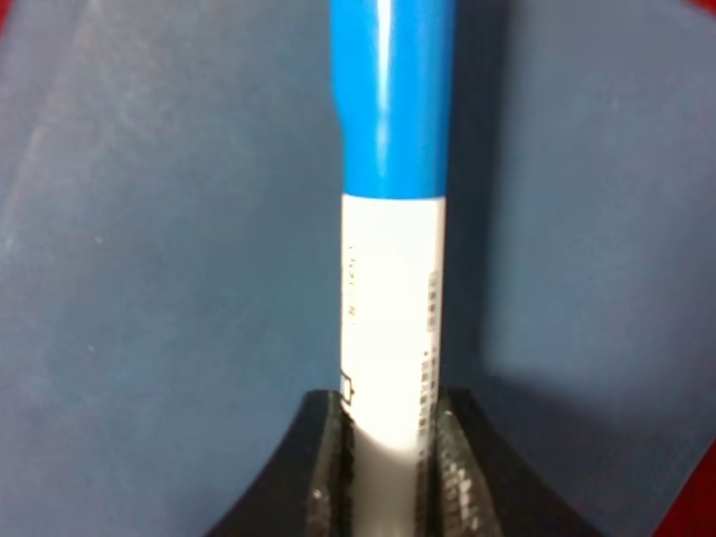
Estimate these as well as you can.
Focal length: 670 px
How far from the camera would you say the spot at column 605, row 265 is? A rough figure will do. The spot at column 605, row 265 appears at a camera distance of 0.13 m.
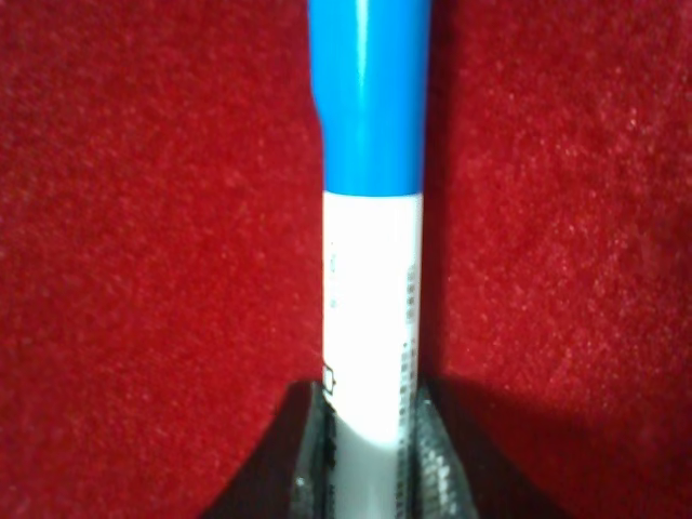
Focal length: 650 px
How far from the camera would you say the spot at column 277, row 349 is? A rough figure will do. The spot at column 277, row 349 appears at a camera distance of 0.12 m.
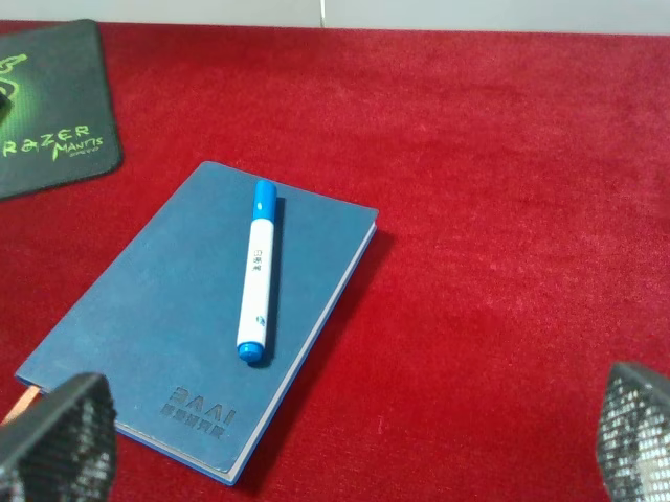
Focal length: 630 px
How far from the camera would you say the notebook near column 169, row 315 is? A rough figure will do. The notebook near column 169, row 315 appears at a camera distance of 0.41 m.
